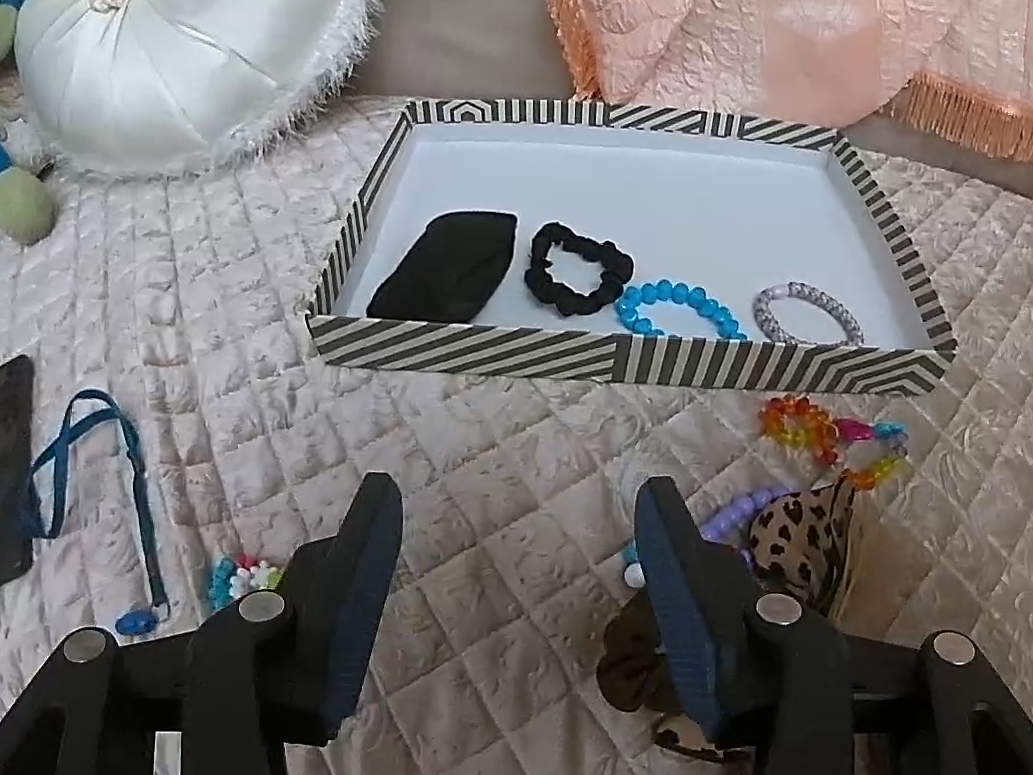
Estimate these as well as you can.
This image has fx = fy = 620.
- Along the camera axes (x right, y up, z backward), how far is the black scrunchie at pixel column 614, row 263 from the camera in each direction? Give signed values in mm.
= (55, 47, -338)
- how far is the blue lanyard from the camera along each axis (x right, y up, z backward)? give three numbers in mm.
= (-155, -113, -200)
